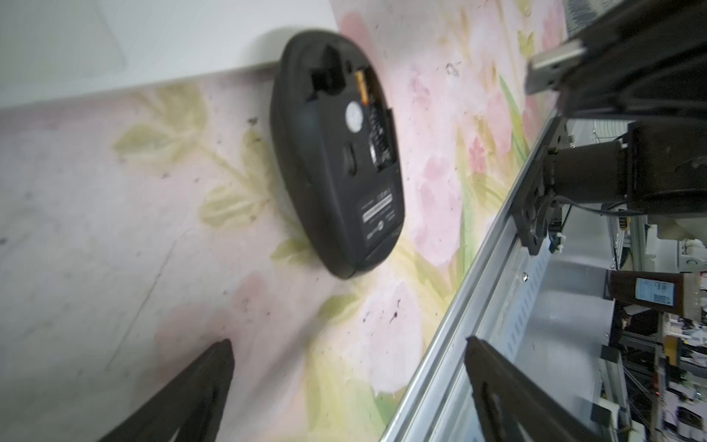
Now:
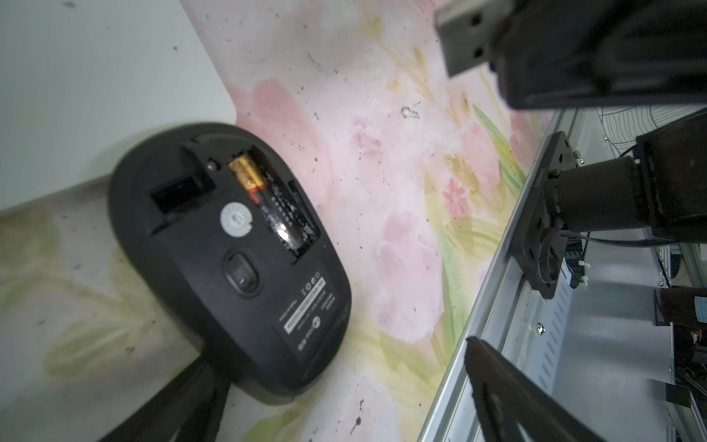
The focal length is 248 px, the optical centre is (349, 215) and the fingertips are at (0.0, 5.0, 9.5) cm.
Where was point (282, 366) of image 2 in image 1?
[356, 243]
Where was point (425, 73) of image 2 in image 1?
[467, 36]
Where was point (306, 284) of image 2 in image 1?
[381, 193]
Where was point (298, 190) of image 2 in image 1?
[391, 116]
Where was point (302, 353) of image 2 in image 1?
[368, 242]
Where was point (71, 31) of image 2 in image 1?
out of view
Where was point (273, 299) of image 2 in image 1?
[361, 189]
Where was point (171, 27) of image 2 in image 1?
out of view
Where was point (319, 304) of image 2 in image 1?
[385, 213]
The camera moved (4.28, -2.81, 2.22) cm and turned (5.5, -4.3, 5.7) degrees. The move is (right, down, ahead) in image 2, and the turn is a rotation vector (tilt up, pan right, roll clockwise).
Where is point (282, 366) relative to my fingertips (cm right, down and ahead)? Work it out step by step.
In image 1: (356, 243)
Lens distortion: small
Corrected for the turn = (356, 243) rotated by (-5.5, 4.3, -5.7) degrees = (379, 266)
Shift in y = 266 − 366 = -100 px
Pixels from centre = 266 − 215 = 51 px
Depth = (focal length × move down − pixels from centre × move ahead) ÷ shift = (248 × (-2.81) − 51 × 2.22) ÷ (-100) = (-696.88 − 113.22) ÷ (-100) = -810.1 ÷ (-100) = 8.1 cm
Right of the camera ≈ -2.2 cm
Down from the camera ≈ 4.6 cm
Offset = (right, down, depth) − fingertips = (-2.2, 4.6, 8.1) − (0.0, 5.0, 9.5) = (-2.2, -0.4, -1.4) cm
Would the fingertips close on that exact spot? maybe
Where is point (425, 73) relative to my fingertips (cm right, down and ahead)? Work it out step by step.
In image 1: (467, 36)
Lens distortion: small
Corrected for the turn = (467, 36) rotated by (-5.5, 4.3, -5.7) degrees = (465, 53)
Shift in x = 465 − 425 = 40 px
Pixels from centre = 465 − 349 = 116 px
Depth = (focal length × move right − pixels from centre × move ahead) ÷ shift = (248 × 4.28 − 116 × 2.22) ÷ 40 = (1061.44 − 257.52) ÷ 40 = 803.92 ÷ 40 = 20.1 cm
Right of the camera ≈ 6.2 cm
Down from the camera ≈ -10.8 cm
Offset = (right, down, depth) − fingertips = (6.2, -10.8, 20.1) − (0.0, 5.0, 9.5) = (6.2, -15.8, 10.6) cm
Would the fingertips close on that exact spot? no
